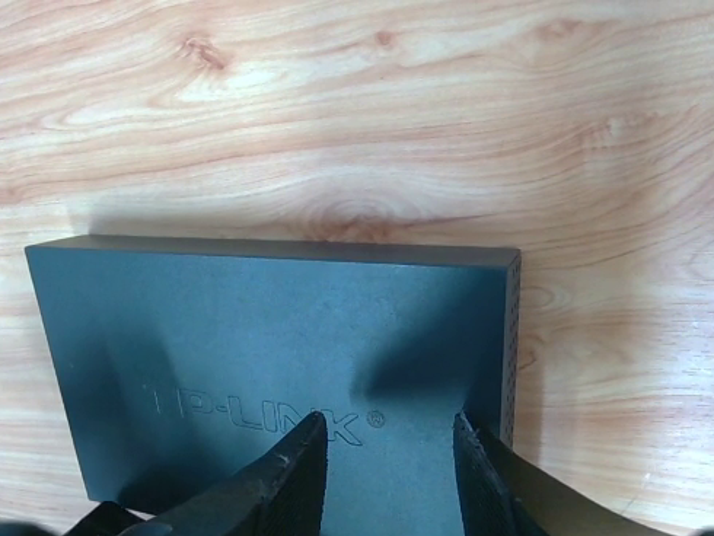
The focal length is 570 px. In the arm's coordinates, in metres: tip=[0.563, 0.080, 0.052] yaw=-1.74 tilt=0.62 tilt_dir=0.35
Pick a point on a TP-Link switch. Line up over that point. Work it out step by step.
TP-Link switch: at (271, 335)
Going straight down, the gripper lands at: (401, 412)
Error right in the image ≈ -0.040 m
Error up in the image ≈ 0.018 m
Image right, in the arm's axes = (cos(yaw), sin(yaw)) = (cos(-1.74), sin(-1.74)) = (-0.168, -0.986)
Image up, in the arm's axes = (-sin(yaw), cos(yaw)) = (0.986, -0.168)
Move = error right · image right + error up · image up = -0.040 · (-0.168, -0.986) + 0.018 · (0.986, -0.168) = (0.024, 0.036) m
Target = tip + move = (0.563, 0.080) + (0.024, 0.036) = (0.587, 0.116) m
Distance to move = √(0.024² + 0.036²) = 0.043 m
Lined up to begin with (within 0.02 m)? 0.043 ≥ 0.02, so no
